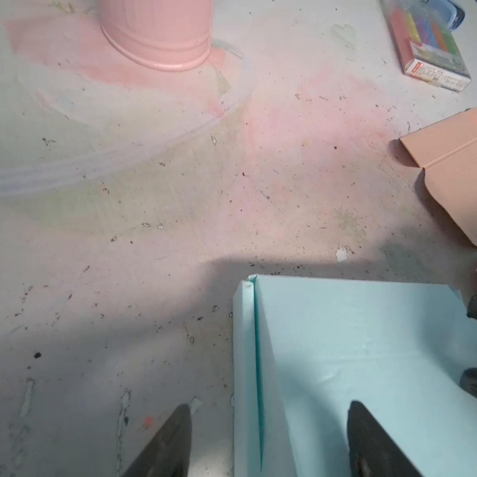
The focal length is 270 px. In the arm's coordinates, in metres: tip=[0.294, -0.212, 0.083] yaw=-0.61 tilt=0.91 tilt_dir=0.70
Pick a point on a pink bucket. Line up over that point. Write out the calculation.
Pink bucket: at (159, 32)
Spot straight below the gripper: (225, 402)
Error right in the picture ≈ -0.070 m
Error up in the picture ≈ 0.244 m
Picture right, in the arm's axes = (cos(yaw), sin(yaw)) = (cos(-0.61), sin(-0.61)) = (0.820, -0.573)
Picture up, in the arm's axes = (-sin(yaw), cos(yaw)) = (0.573, 0.820)
Move = error right × picture right + error up × picture up = -0.070 × (0.820, -0.573) + 0.244 × (0.573, 0.820) = (0.082, 0.240) m
New position = tip + move = (0.294, -0.212) + (0.082, 0.240) = (0.376, 0.028) m
Distance to move = √(0.082² + 0.240²) = 0.254 m
Lined up already (within 0.02 m)? 0.254 ≥ 0.02, so no
